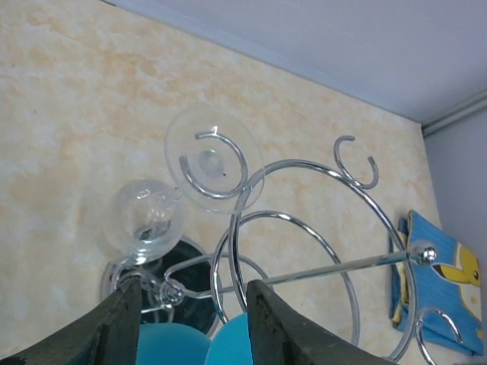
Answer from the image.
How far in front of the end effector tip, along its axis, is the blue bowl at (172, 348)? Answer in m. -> ~0.038 metres
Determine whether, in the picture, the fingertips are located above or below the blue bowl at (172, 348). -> Above
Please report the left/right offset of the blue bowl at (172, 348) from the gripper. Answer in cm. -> Left 1.5 centimetres
